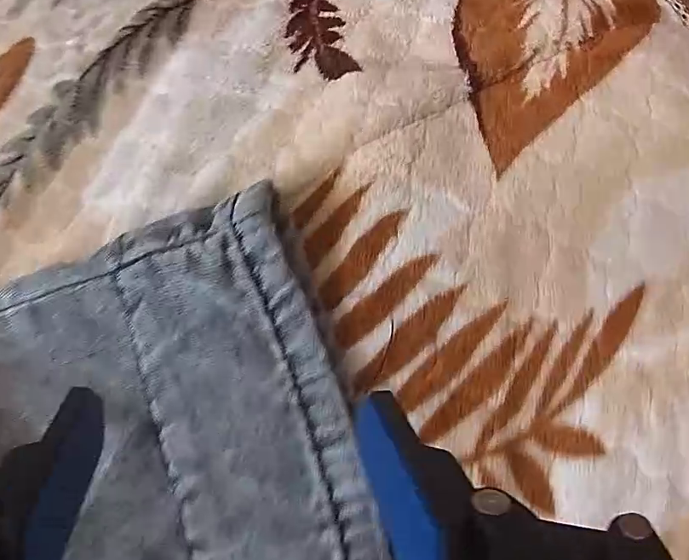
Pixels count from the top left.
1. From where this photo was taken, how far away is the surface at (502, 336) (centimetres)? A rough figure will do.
17 cm
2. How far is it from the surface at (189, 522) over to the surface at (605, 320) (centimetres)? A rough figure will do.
15 cm
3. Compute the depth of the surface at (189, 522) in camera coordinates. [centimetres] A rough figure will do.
15 cm
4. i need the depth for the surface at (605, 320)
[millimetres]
167 mm
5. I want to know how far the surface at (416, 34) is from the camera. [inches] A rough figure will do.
9 in
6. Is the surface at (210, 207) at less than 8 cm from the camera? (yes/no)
no
